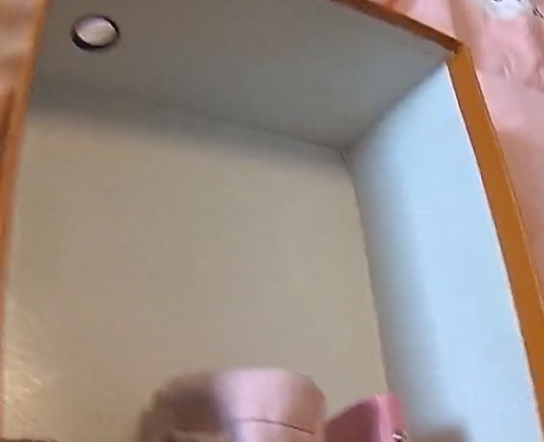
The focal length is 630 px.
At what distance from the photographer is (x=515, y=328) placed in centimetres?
26.1

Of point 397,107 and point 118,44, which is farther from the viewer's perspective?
point 397,107

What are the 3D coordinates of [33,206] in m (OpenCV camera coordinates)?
(-0.117, -0.011, 0.291)

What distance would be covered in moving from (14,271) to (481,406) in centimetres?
22.6

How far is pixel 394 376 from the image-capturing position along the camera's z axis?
1.099ft

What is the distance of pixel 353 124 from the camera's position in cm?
38.5

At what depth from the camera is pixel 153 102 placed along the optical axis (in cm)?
34.7

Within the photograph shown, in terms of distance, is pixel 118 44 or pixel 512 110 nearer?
pixel 118 44

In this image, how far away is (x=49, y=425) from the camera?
9.55 inches

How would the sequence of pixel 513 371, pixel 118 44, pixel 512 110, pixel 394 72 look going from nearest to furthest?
pixel 513 371, pixel 118 44, pixel 394 72, pixel 512 110

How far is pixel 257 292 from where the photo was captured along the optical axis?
32.5cm

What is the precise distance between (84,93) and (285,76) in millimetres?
110

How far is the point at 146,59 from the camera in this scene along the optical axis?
1.049 feet

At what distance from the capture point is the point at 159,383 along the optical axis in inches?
10.87

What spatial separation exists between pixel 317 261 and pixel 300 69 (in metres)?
0.109

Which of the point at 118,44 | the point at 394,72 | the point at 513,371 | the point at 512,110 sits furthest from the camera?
the point at 512,110

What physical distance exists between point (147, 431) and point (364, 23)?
0.737 feet

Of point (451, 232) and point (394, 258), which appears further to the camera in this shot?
point (394, 258)

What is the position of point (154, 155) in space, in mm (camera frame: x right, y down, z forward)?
(-64, -37, 338)

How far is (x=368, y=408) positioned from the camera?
23.6 cm

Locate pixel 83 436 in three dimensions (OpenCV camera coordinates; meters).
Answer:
(-0.083, 0.088, 0.248)

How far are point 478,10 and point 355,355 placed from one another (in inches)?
19.28

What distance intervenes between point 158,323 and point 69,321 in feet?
0.142
